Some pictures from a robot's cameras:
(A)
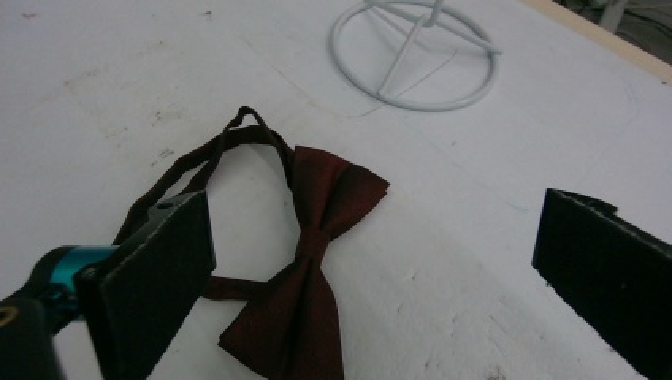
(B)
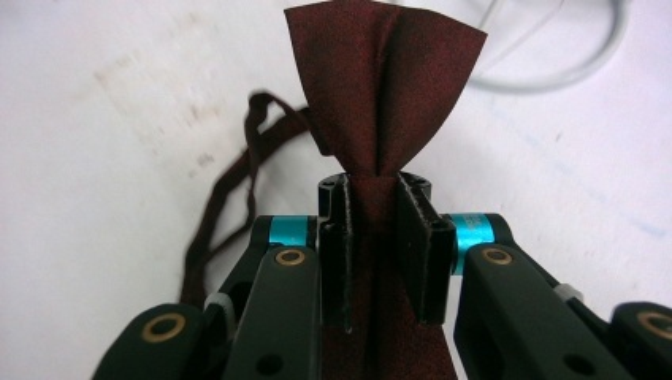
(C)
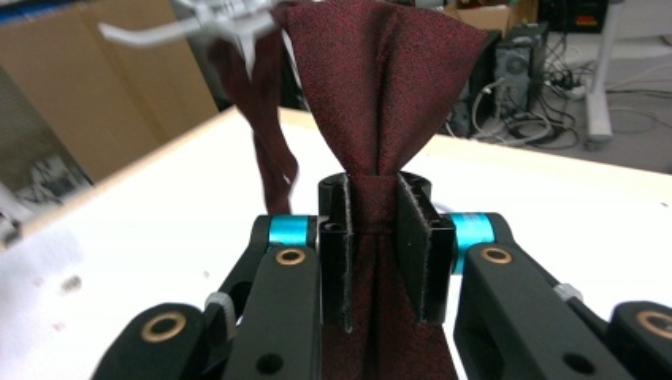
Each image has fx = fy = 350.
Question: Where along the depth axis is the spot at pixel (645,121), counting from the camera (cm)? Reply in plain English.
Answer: Its depth is about 147.6 cm.

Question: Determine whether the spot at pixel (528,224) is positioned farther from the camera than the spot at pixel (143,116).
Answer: nope

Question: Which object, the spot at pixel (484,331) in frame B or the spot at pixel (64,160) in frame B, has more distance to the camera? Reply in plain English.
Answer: That's the spot at pixel (64,160) in frame B.

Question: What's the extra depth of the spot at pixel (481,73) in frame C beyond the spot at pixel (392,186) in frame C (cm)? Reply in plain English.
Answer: The spot at pixel (481,73) in frame C sits 149.4 cm further back.

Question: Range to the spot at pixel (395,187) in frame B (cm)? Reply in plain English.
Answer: The camera is 10.3 cm from the spot at pixel (395,187) in frame B.

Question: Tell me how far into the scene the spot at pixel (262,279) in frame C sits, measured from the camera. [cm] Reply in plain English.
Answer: Estimated at 6.2 cm.

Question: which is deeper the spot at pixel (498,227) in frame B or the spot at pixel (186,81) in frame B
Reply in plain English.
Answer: Looks like the spot at pixel (186,81) in frame B.

